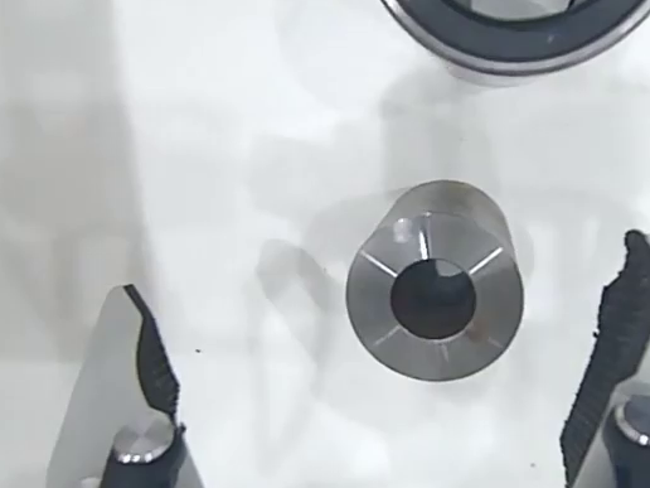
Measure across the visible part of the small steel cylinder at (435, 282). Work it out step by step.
Real size: about 3.6 cm
Endpoints: (347, 305), (514, 262)
Size in pixels = sqrt((514 - 347)^2 + (305 - 262)^2) = 172 px
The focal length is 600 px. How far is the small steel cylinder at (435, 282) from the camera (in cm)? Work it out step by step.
Depth = focal length * real size / size in pixels = 600 * 3.6 / 172 = 12.6 cm
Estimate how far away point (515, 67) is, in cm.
9.0
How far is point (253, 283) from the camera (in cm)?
18.5
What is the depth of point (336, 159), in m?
0.17
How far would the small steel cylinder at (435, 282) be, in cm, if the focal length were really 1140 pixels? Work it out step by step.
Depth = focal length * real size / size in pixels = 1140 * 3.6 / 172 = 23.9 cm
